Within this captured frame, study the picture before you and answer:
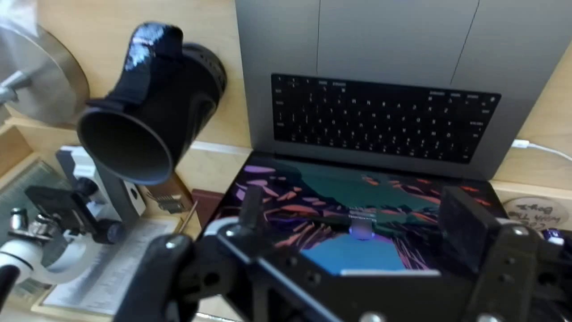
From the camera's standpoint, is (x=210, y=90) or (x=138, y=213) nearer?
(x=210, y=90)

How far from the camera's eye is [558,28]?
12.83 inches

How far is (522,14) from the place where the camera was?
32.5cm

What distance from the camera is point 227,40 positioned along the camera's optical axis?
0.418m

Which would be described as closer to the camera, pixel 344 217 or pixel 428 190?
pixel 344 217

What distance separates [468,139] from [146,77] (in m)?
0.393

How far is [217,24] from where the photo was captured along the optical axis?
1.337ft

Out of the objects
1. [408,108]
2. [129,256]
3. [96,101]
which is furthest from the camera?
[129,256]

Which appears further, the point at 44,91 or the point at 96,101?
the point at 44,91

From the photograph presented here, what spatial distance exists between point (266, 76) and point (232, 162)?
178mm

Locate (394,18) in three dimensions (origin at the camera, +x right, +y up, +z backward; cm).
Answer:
(11.3, 15.4, -35.0)

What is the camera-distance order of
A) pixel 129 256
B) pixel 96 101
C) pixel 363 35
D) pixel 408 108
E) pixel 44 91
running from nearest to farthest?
pixel 96 101
pixel 363 35
pixel 408 108
pixel 44 91
pixel 129 256

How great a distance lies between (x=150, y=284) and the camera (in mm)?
89

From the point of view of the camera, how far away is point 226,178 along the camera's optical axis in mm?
583

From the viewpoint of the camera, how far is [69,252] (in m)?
0.583

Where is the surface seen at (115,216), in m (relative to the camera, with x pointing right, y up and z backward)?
(-0.334, -0.105, -0.634)

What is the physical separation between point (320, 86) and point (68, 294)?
1.864 feet

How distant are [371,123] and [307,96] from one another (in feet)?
0.303

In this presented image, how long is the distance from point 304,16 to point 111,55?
293 millimetres

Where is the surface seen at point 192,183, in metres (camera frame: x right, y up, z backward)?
(-0.180, -0.040, -0.617)

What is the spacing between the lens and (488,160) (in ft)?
1.439

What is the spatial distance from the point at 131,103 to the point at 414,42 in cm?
30.6

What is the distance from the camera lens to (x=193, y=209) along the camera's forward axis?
638mm
